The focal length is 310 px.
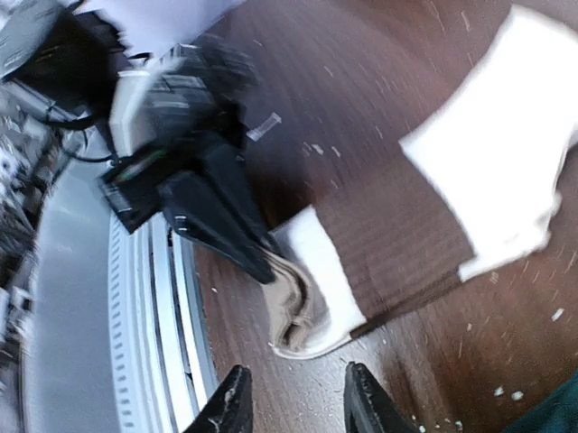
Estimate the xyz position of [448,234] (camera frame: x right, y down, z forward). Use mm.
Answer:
(85, 11, 153)

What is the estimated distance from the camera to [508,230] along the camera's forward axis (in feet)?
0.442

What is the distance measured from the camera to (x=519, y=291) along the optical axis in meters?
0.122

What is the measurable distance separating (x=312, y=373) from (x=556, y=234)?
0.157 metres

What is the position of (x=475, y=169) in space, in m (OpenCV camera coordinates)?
(0.107, -0.026, 0.157)

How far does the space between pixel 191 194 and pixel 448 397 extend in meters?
0.170

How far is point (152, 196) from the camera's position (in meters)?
0.153

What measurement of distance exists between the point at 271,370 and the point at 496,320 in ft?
0.427

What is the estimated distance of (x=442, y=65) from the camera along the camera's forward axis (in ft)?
0.657

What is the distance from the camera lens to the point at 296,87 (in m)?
0.269

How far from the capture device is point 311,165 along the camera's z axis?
0.725 ft

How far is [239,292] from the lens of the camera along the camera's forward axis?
0.205m

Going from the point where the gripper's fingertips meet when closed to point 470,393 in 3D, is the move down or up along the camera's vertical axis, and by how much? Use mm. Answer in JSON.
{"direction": "down", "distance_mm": 33}

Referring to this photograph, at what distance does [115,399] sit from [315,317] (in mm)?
215

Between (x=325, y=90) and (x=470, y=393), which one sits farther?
(x=325, y=90)

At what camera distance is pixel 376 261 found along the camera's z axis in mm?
168

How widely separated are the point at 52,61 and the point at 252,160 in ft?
0.567

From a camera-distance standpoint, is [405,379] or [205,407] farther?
[405,379]

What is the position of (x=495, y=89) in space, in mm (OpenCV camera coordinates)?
(139, -85, 166)

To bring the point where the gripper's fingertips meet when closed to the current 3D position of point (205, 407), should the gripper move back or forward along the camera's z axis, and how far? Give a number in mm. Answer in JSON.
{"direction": "back", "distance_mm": 25}

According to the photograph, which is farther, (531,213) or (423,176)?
(423,176)

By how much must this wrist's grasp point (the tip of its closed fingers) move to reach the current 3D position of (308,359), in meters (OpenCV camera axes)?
(0.007, 0.029, 0.071)

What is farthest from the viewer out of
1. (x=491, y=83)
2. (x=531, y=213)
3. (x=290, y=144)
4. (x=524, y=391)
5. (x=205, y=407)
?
(x=290, y=144)

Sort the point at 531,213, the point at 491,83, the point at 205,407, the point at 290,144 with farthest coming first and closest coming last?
the point at 290,144 > the point at 491,83 > the point at 531,213 > the point at 205,407

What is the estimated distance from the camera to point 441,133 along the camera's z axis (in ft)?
0.584

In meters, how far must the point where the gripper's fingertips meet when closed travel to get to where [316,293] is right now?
0.085

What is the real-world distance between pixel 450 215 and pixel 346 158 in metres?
0.083
